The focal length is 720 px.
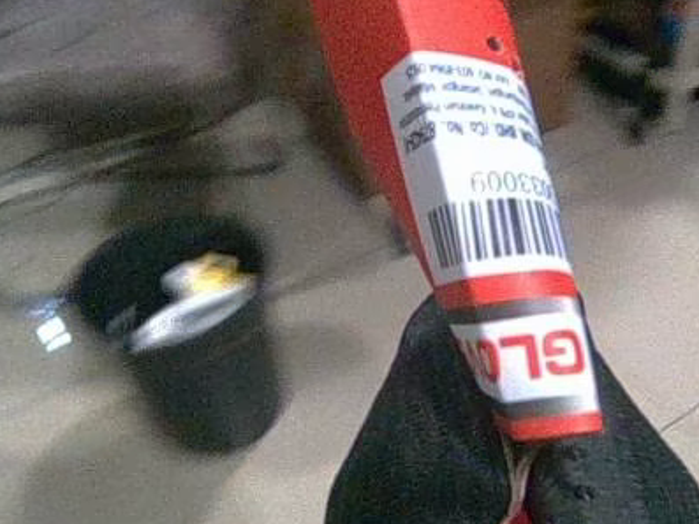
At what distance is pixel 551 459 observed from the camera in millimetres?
60

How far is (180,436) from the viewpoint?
37.68 inches

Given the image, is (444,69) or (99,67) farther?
(99,67)

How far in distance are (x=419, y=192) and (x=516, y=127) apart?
0.037ft

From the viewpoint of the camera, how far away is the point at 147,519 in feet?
3.06

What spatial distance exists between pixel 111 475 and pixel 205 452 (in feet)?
0.41

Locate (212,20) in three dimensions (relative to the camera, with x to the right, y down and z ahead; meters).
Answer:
(-0.189, -0.337, 1.027)

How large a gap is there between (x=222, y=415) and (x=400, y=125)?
0.90m

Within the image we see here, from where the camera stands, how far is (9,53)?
1011 mm

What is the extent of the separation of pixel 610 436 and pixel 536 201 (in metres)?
0.02

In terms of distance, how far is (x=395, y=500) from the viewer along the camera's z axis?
0.06 meters

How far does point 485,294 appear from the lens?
0.200 ft

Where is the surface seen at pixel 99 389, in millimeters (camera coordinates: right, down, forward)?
(-361, 186, 1090)

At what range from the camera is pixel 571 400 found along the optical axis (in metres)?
0.06

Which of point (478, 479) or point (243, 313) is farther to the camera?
point (243, 313)

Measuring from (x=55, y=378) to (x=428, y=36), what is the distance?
115.7 centimetres

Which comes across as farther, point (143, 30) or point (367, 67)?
point (143, 30)

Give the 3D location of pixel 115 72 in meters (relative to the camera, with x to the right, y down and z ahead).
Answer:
(-0.294, -0.240, 0.946)

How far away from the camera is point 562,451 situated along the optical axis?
60 millimetres

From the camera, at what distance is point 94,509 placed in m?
0.95
